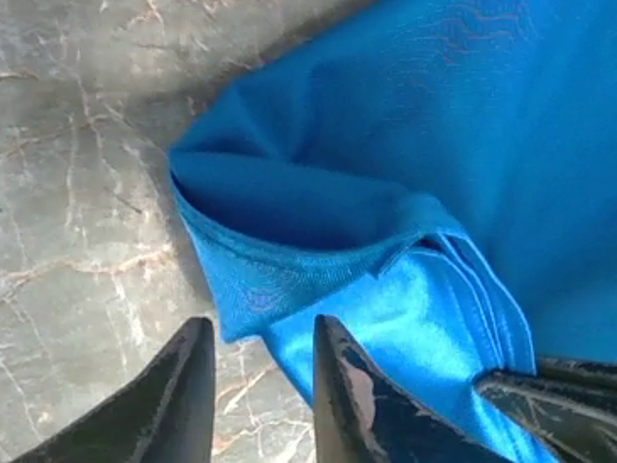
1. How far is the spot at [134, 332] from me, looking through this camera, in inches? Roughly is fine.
8 inches
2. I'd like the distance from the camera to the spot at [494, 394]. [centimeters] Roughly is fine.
24 centimeters
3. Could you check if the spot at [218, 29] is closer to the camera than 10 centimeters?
No
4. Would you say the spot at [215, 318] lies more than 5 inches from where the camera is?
Yes
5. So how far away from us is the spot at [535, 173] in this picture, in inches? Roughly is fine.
10 inches
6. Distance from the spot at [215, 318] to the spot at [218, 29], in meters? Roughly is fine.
0.08 meters
